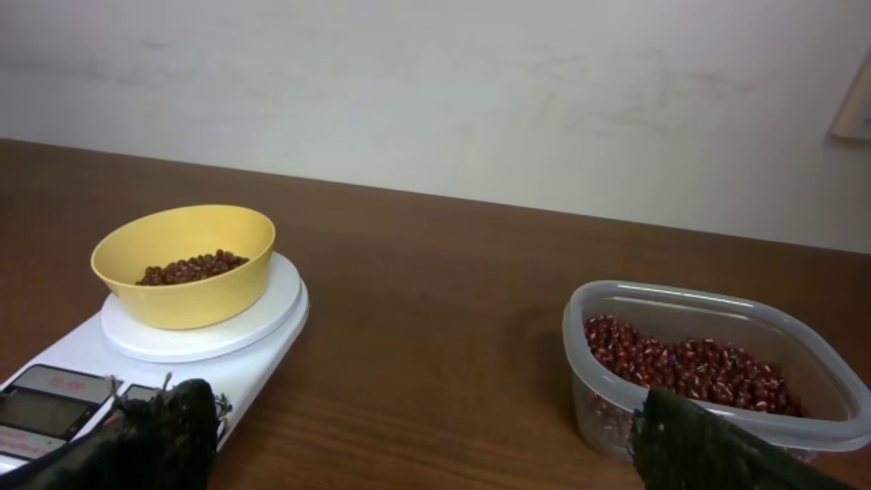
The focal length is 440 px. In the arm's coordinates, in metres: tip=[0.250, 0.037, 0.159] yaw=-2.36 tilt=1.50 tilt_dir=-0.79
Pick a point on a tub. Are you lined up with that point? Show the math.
Tub: at (694, 370)
Where the gripper would land if lowered straight down: below the picture
Gap right in the picture ≈ 0.183 m
Gap up in the picture ≈ 0.156 m
Picture right, in the arm's axes = (cos(yaw), sin(yaw)) = (cos(-2.36), sin(-2.36)) = (-0.710, -0.704)
Picture up, in the arm's axes = (-sin(yaw), cos(yaw)) = (0.704, -0.710)
Move = gap right × picture right + gap up × picture up = 0.183 × (-0.710, -0.704) + 0.156 × (0.704, -0.710) = (-0.020, -0.240) m
Target = tip + move = (0.250, 0.037) + (-0.020, -0.240) = (0.230, -0.203) m
Distance to move = √((-0.020)² + (-0.240)²) = 0.241 m
Lined up (within 0.02 m)? 0.241 ≥ 0.02, so no
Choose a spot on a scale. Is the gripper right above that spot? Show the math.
Scale: at (204, 339)
Where the gripper would land if lowered straight down: below the picture
Gap right in the picture ≈ -0.151 m
Gap up in the picture ≈ 0.164 m
Picture right, in the arm's axes = (cos(yaw), sin(yaw)) = (cos(-2.36), sin(-2.36)) = (-0.710, -0.704)
Picture up, in the arm's axes = (-sin(yaw), cos(yaw)) = (0.704, -0.710)
Move = gap right × picture right + gap up × picture up = -0.151 × (-0.710, -0.704) + 0.164 × (0.704, -0.710) = (0.223, -0.010) m
Target = tip + move = (0.250, 0.037) + (0.223, -0.010) = (0.473, 0.027) m
Distance to move = √(0.223² + (-0.010)²) = 0.223 m
Lined up (within 0.02 m)? 0.223 ≥ 0.02, so no
